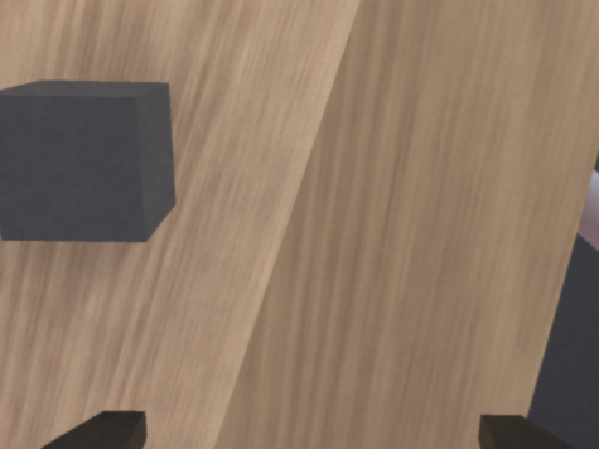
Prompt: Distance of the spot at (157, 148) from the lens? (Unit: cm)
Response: about 25.0 cm

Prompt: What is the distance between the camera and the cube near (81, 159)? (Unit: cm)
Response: about 22.8 cm

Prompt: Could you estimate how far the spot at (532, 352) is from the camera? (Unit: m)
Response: about 0.298 m

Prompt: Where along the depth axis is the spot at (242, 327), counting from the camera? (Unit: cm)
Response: about 29.9 cm

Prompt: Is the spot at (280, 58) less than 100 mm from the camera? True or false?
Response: false

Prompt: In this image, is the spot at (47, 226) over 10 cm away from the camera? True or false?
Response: true

